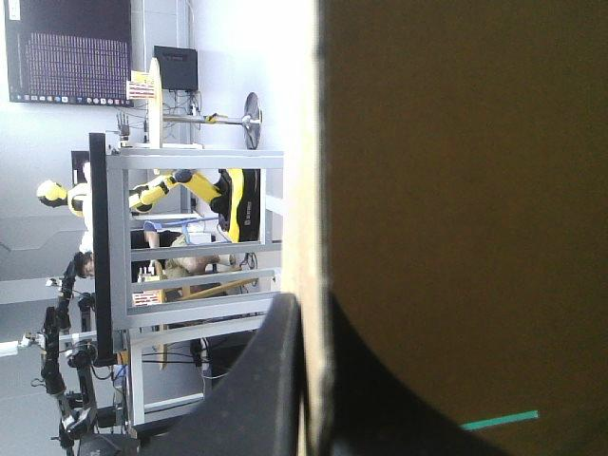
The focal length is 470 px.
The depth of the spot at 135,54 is 568 cm.
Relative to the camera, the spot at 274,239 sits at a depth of 327 cm.
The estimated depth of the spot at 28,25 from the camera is 518 cm.
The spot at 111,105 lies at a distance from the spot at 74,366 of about 431 cm.
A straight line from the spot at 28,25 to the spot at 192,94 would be 185 cm long.
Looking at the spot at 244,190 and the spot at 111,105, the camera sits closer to the spot at 244,190.
